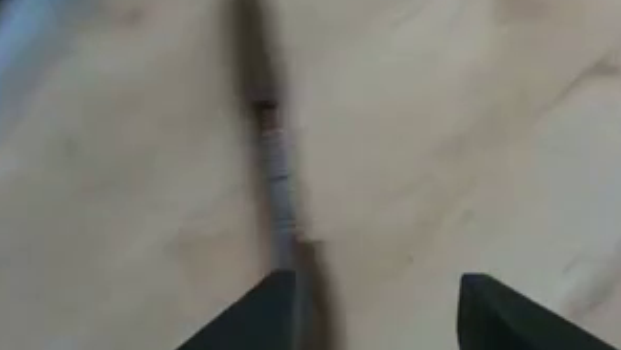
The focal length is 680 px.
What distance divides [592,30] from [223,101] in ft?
0.44

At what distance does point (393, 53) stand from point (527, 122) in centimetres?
5.0

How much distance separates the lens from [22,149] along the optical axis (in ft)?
0.56

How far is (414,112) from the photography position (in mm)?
205

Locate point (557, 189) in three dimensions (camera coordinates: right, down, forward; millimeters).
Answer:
(78, 5, 215)

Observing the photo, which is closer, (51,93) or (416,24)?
(51,93)

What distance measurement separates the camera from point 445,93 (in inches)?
8.28

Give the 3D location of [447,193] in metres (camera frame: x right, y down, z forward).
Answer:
(0.041, 0.006, 0.202)

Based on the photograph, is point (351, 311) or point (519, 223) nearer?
point (351, 311)

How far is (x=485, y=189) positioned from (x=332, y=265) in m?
0.06

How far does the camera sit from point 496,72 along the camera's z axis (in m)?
0.22

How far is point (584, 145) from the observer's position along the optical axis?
8.74 inches

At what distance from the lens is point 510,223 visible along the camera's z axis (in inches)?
8.14

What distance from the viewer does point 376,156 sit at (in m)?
0.20

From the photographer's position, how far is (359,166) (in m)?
0.20

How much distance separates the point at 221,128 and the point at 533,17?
0.12 m

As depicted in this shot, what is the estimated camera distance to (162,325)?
0.17m

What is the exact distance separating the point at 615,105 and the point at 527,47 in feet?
0.12

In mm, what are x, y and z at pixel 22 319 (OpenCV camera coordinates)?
(-68, 34, 161)
